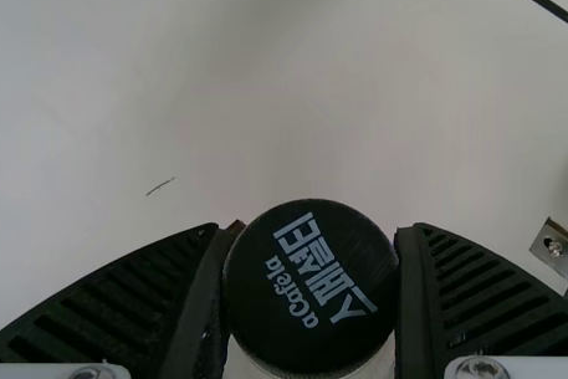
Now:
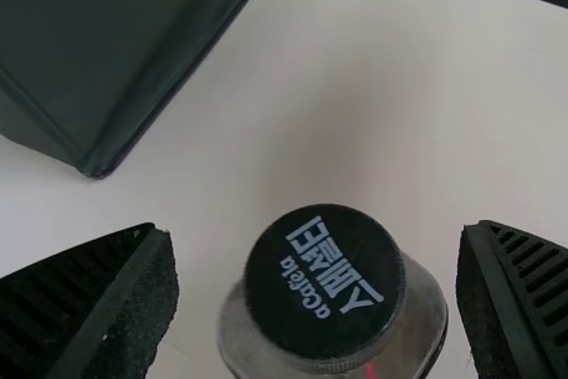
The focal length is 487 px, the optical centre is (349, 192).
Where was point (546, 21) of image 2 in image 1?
out of view
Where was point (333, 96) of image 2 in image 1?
out of view
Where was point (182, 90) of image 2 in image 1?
out of view
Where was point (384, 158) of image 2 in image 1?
[315, 11]
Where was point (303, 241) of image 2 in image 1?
moved
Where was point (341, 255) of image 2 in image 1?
moved
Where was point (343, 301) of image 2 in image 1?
moved
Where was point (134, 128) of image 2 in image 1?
out of view
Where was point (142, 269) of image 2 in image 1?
on the gripper
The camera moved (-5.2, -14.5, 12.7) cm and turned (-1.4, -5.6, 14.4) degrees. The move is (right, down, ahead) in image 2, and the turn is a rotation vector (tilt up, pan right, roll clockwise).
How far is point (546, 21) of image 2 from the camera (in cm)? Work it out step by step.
In image 1: out of view, so can't triangulate
Depth by eye ≈ 35.8 cm
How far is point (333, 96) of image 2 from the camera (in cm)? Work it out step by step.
In image 1: out of view, so can't triangulate
Depth by eye ≈ 33.1 cm
